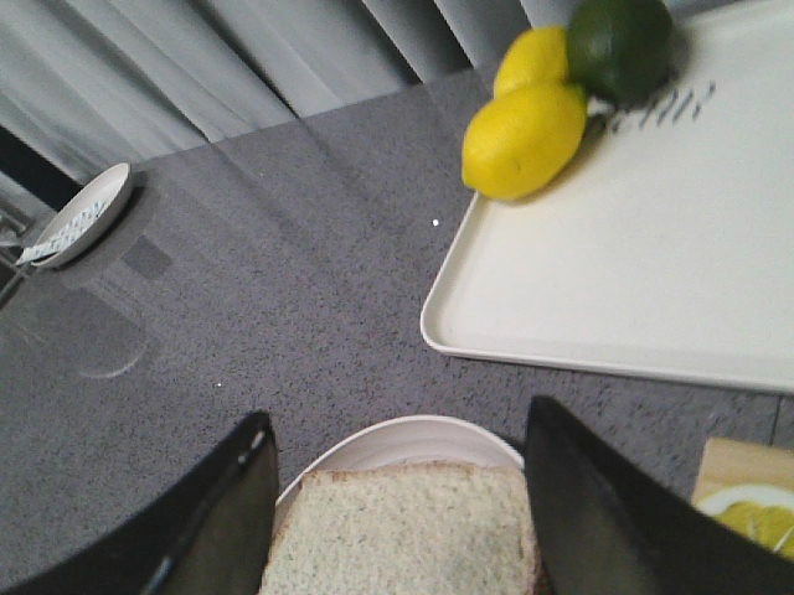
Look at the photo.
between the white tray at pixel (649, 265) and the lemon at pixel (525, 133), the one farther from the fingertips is the lemon.
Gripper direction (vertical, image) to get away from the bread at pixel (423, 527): up.
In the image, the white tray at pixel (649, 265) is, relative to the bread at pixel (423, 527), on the right.
